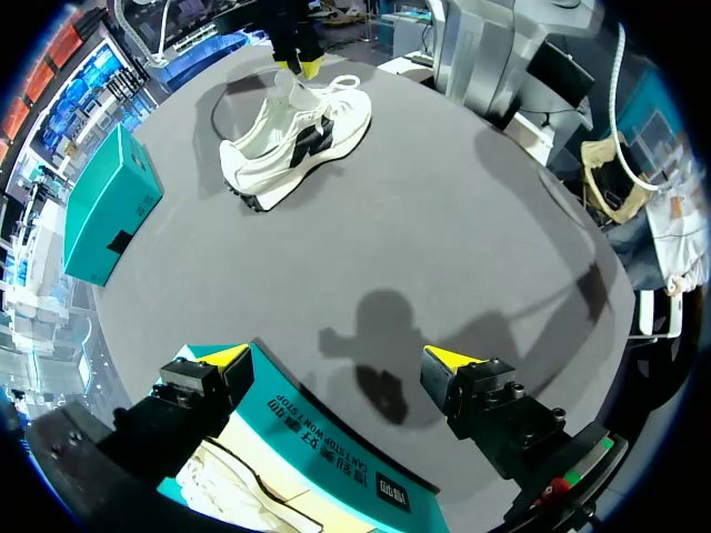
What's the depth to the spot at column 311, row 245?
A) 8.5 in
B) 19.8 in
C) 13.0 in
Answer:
C
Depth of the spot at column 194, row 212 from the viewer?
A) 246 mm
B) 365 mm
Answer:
B
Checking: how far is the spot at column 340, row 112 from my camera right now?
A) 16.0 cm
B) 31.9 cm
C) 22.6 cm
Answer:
B
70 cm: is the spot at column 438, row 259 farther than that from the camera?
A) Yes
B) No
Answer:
B
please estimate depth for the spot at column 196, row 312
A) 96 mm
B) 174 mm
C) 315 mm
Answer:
C
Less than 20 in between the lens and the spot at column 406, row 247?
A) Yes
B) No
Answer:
A
